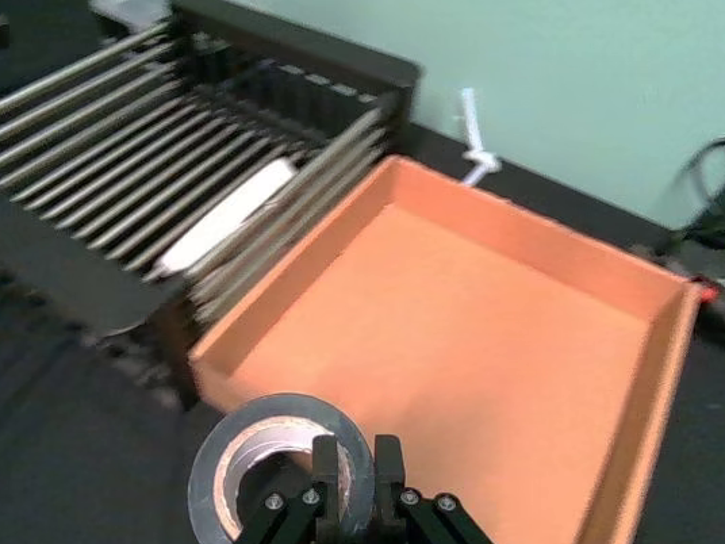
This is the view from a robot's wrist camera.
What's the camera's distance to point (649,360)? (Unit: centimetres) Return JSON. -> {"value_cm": 29.6}
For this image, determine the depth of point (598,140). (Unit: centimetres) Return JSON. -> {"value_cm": 39.7}
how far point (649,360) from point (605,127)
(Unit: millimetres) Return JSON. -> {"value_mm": 178}
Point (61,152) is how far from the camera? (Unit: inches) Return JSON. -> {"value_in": 14.6}
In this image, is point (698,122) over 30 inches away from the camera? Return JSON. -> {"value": false}
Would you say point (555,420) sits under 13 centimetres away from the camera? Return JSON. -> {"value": false}
